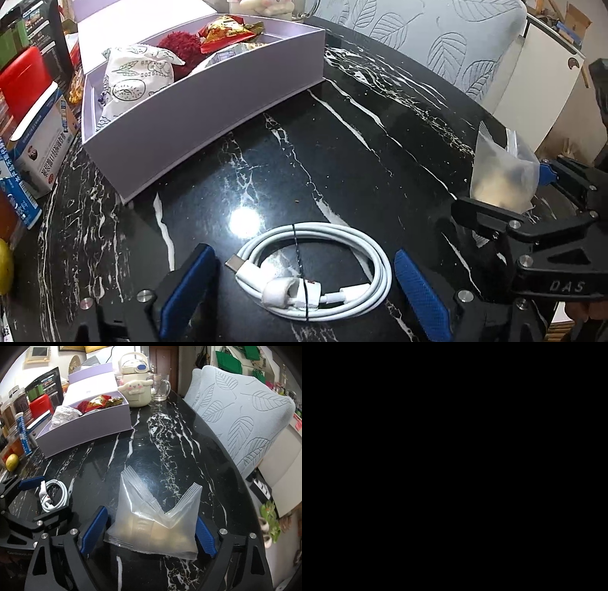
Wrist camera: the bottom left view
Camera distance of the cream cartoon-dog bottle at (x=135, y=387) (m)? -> 0.250 m
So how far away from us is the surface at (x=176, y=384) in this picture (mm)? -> 2844 mm
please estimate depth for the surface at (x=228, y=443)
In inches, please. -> 11.3 in
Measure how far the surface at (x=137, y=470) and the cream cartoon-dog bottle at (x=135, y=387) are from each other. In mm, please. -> 250 mm
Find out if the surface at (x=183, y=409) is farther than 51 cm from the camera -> No
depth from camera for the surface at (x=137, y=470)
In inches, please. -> 6.3 in
